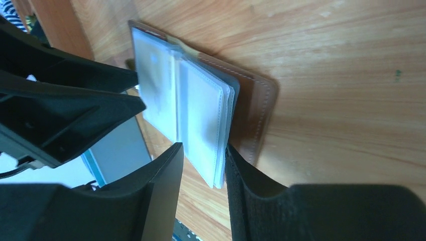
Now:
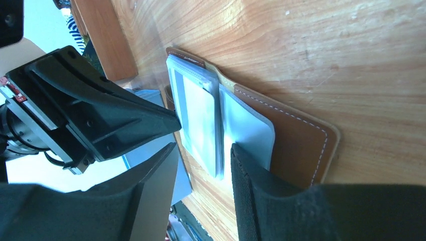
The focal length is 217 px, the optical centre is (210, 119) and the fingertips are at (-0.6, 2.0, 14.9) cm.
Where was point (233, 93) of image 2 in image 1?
[196, 61]
